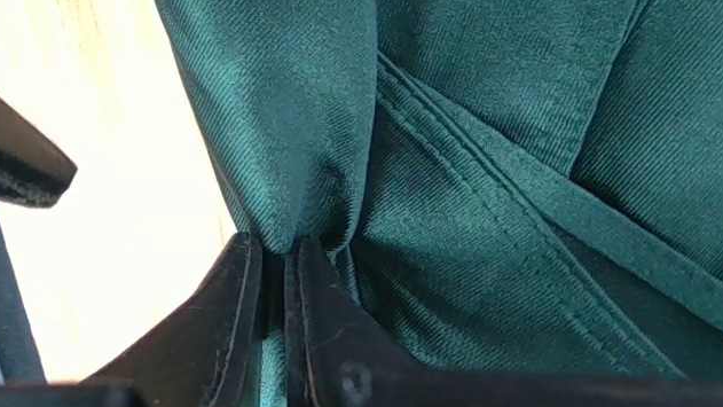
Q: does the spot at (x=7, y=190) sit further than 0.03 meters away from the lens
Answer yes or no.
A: Yes.
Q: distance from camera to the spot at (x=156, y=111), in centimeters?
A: Its depth is about 16.4 centimeters.
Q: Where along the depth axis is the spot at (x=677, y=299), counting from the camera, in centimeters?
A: Roughly 14.3 centimeters.
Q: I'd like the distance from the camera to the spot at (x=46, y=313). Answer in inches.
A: Depth: 7.7 inches.
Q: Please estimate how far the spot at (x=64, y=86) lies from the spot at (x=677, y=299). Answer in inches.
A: It's about 5.5 inches.
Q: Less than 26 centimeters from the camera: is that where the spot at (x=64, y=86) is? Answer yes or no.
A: Yes.
